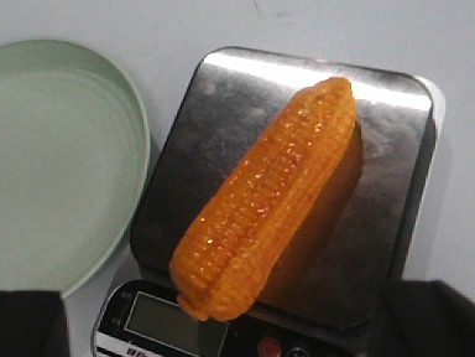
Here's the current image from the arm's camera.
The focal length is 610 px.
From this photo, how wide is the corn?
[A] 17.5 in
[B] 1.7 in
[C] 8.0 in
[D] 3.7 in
B
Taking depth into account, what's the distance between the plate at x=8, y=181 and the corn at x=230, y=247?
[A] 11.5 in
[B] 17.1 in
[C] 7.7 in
C
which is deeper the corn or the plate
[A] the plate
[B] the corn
A
